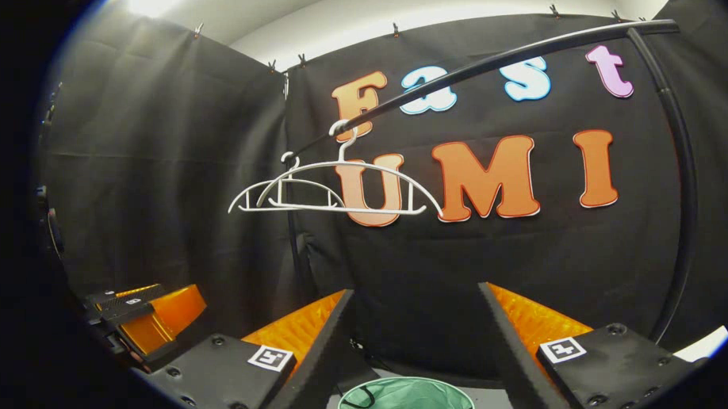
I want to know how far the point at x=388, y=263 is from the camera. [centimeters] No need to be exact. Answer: The camera is 100cm from the point at x=388, y=263.
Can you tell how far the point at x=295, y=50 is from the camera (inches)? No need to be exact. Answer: It's roughly 70in from the lens.
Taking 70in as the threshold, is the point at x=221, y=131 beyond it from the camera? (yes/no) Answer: No
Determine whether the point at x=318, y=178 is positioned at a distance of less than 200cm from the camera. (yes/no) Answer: Yes
